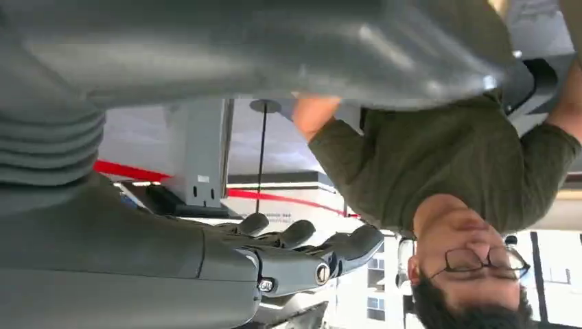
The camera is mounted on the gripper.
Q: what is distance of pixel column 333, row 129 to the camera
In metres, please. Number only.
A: 0.767
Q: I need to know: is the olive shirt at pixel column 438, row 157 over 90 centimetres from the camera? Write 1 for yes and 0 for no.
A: 0
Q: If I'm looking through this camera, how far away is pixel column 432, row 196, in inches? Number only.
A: 27.9
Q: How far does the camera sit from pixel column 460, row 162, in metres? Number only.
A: 0.707
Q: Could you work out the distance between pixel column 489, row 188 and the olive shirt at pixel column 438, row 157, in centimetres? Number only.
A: 13.5
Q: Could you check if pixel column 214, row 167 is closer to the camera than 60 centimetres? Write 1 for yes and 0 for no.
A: 0
